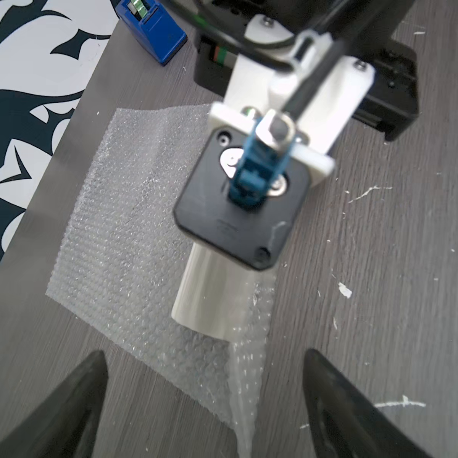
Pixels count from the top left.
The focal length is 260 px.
Operator: Ignoring left-right and up-down, how far ahead of the fingers along the approach axis is the bubble wrap at (124, 247)?
Robot: Around 219 millimetres
Operator: From the jaws, how far left or right is the bubble wrap at (124, 247)?
Robot: Left by 92 millimetres
